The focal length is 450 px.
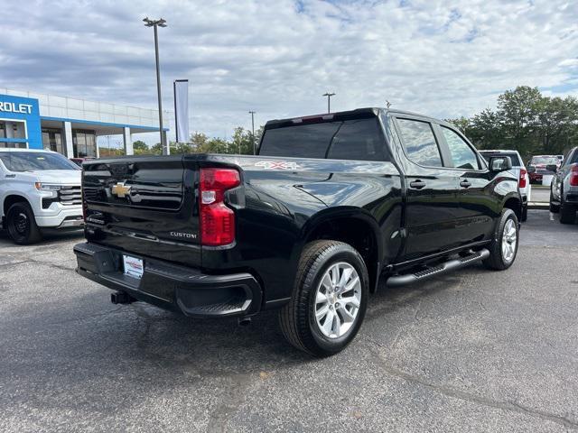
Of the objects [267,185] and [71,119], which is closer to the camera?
[267,185]

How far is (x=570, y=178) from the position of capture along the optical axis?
354 inches

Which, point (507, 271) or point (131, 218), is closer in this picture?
point (131, 218)

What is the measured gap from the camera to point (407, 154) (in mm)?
4102

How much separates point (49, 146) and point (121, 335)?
39.3 m

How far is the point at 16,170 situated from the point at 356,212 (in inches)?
290

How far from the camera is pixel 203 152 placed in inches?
108

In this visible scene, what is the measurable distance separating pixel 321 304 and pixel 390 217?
102 cm

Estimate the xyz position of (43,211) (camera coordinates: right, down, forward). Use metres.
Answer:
(-4.14, -0.08, 7.61)

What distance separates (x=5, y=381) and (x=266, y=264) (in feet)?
6.25

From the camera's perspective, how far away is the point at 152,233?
3.04m

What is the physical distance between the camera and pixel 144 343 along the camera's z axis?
3.56 m

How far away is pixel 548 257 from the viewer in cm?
662

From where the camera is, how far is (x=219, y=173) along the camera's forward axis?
2.64 m

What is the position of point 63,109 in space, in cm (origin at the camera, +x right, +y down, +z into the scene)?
(-1633, -776, 3266)

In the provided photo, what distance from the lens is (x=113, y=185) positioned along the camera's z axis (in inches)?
134

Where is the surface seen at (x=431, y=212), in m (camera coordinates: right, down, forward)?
(1.34, -0.04, 4.23)

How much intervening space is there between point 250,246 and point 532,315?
115 inches

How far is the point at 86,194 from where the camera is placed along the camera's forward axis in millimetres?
3842

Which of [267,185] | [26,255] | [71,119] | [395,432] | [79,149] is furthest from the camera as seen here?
[79,149]

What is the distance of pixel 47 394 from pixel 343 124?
311cm

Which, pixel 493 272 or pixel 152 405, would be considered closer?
pixel 152 405

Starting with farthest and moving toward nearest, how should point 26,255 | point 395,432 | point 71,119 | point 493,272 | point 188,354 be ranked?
point 71,119
point 26,255
point 493,272
point 188,354
point 395,432
